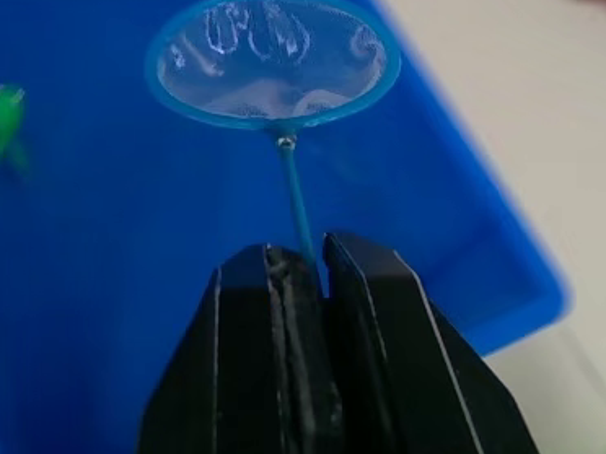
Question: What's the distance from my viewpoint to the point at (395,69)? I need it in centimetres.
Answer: 18.9 cm

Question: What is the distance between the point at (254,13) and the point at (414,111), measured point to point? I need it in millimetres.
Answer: 88 mm

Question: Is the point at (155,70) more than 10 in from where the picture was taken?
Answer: no

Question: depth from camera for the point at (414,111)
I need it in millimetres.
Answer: 260 mm

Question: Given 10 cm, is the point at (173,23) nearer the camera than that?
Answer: no

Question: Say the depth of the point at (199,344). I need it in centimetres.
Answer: 6.7 cm

